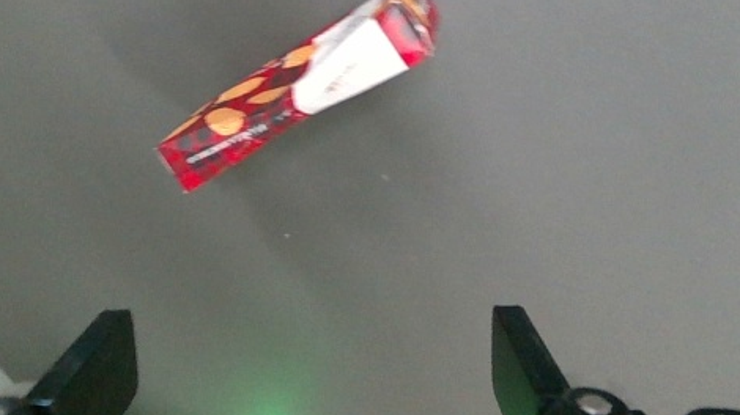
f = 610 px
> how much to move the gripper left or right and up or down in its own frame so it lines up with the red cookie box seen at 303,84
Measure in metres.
0.020 m to the left, 0.034 m up
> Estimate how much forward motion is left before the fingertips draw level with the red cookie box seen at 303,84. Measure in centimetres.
24.6 cm
